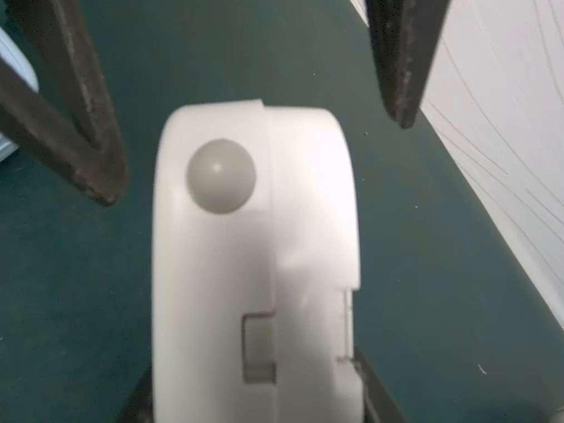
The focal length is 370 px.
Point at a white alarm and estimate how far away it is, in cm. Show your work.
Position in the image: (256, 232)
Edge pixels: (151, 297), (352, 297)
Span in the image = 352 - 151 = 201 px
Physical span ≈ 3.8 cm
Distance from the camera = focal length × physical span / span in the image = 370 × 3.8 / 201 = 7.0 cm
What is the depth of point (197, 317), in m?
0.07
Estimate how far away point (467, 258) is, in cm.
50.0
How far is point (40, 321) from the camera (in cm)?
19.7
